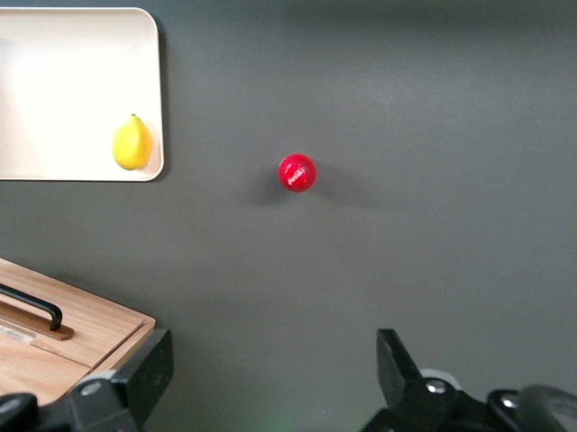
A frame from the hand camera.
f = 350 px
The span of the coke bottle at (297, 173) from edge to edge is 2.0 in.
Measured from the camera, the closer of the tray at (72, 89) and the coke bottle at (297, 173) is the coke bottle.
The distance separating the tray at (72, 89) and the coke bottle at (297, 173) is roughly 15.9 in.
